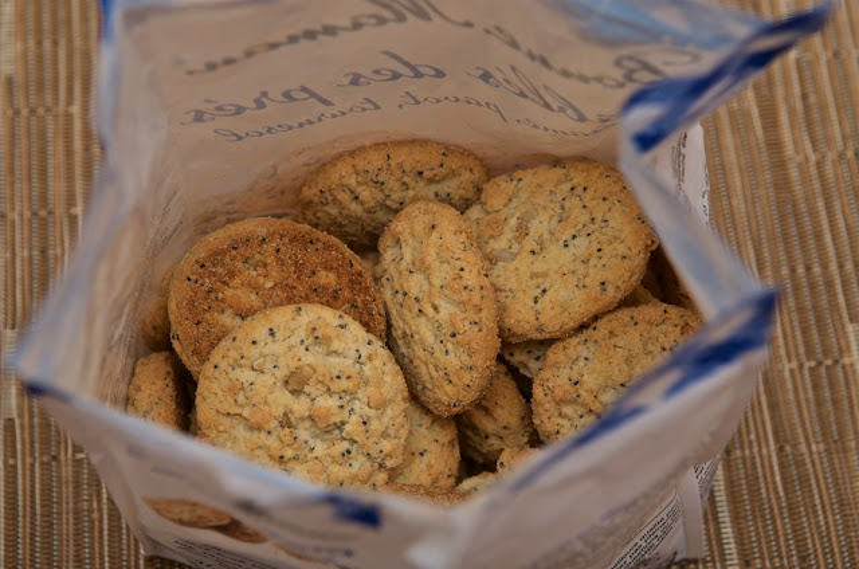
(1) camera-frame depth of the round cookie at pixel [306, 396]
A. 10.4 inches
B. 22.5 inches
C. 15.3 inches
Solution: C
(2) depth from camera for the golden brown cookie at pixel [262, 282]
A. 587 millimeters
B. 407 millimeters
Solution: B
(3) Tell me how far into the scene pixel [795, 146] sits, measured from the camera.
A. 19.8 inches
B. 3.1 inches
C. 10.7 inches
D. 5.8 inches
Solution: A
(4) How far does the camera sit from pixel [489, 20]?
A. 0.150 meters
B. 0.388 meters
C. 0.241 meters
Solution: B
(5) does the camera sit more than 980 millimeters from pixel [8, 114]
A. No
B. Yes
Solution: A
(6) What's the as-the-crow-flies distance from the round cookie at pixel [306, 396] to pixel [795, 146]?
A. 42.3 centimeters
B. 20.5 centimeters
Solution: B
